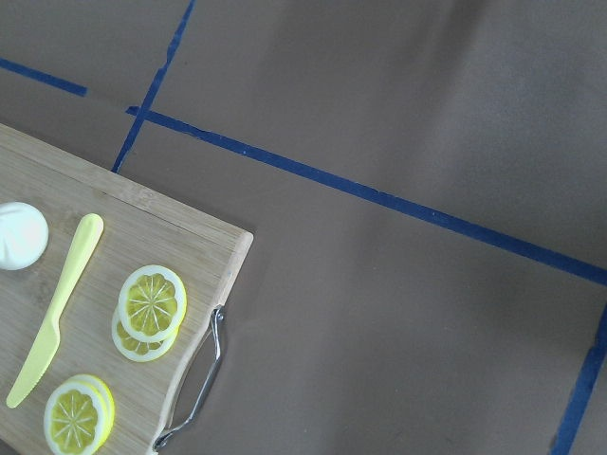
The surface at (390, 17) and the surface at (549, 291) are 243 millimetres apart.
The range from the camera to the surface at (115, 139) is 409 millimetres.
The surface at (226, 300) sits 350 millimetres from the camera.
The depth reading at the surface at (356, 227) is 335 millimetres.
